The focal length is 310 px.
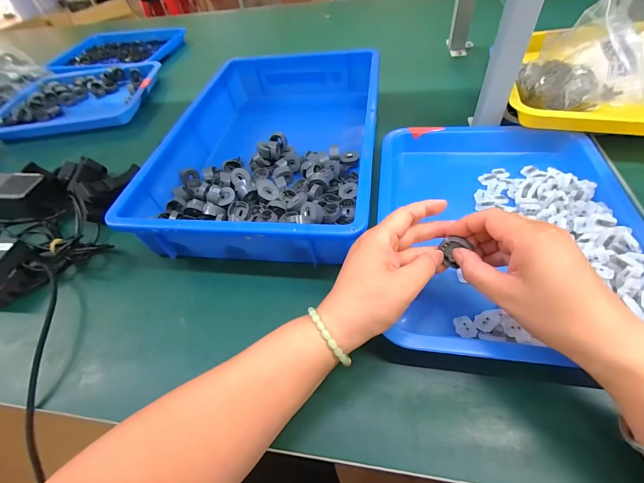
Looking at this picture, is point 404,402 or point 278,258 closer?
point 404,402

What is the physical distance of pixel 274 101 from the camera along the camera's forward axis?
2.006ft

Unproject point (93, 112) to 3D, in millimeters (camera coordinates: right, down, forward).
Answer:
(-500, -282, 679)

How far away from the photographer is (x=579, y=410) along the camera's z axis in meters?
0.248

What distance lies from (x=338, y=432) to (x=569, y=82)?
516mm

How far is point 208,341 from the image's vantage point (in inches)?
13.12

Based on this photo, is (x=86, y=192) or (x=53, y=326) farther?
(x=86, y=192)

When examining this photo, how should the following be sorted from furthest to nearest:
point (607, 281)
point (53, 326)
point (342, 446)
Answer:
point (53, 326)
point (607, 281)
point (342, 446)

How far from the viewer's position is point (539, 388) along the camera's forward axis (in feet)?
0.873

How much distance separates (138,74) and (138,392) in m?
0.739

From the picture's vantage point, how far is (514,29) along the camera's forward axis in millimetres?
370

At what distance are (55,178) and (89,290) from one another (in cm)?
21.5

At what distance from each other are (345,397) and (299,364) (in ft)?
0.243

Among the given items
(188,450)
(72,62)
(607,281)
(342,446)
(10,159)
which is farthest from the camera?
(72,62)

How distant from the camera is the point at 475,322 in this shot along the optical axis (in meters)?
0.292

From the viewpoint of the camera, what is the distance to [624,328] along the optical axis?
0.189m

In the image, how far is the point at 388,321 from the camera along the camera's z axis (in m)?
0.236

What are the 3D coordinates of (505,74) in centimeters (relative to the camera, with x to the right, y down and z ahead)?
(23.9, -21.8, 40.5)

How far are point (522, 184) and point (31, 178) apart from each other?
0.675 metres

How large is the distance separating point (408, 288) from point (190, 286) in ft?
0.851

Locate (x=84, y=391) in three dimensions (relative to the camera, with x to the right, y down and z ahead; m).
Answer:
(-0.226, 0.143, 0.295)

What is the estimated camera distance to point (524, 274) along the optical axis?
8.49 inches

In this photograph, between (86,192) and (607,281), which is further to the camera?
(86,192)
